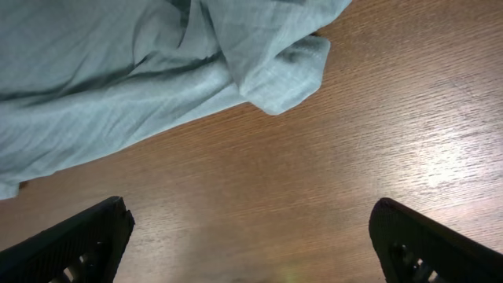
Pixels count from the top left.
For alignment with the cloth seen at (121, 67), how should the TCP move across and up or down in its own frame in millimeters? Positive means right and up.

-117, 36

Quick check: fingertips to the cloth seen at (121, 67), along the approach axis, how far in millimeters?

164

